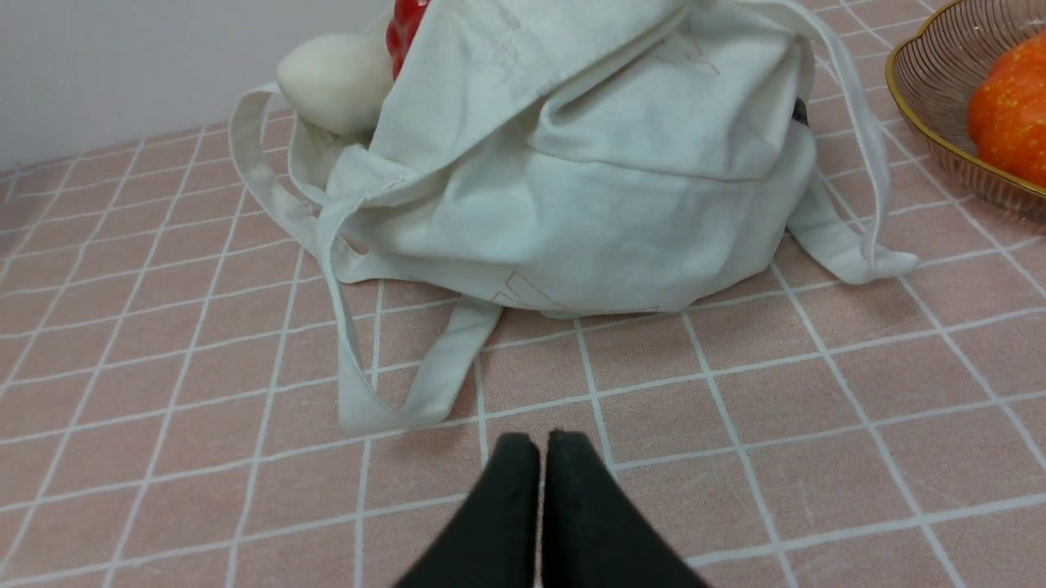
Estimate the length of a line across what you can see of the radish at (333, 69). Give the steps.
Physical span ≈ 4.2 cm
Edges: (328, 34), (344, 134)
Span in pixels = √((344 - 328)² + (134 - 34)²) = 101 px
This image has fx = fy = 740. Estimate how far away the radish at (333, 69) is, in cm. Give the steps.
Distance from the camera = focal length × physical span / span in pixels = 740 × 4.2 / 101 = 30.8 cm
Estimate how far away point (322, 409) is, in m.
0.317
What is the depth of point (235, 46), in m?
0.506
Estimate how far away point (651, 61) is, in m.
0.264
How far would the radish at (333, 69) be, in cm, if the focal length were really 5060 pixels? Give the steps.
Distance from the camera = focal length × physical span / span in pixels = 5060 × 4.2 / 101 = 210.4 cm
